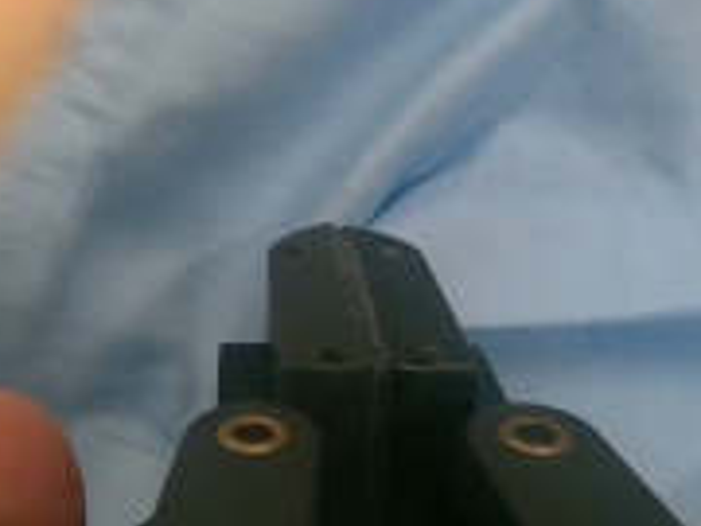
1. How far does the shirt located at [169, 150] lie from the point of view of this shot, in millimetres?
116 millimetres
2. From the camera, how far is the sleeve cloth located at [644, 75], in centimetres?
15.3 centimetres
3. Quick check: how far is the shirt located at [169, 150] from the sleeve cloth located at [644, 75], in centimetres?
8.7 centimetres
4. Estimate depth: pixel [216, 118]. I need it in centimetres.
12.2 centimetres
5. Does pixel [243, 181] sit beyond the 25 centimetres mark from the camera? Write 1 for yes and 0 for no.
0
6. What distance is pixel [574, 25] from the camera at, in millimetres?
155 millimetres
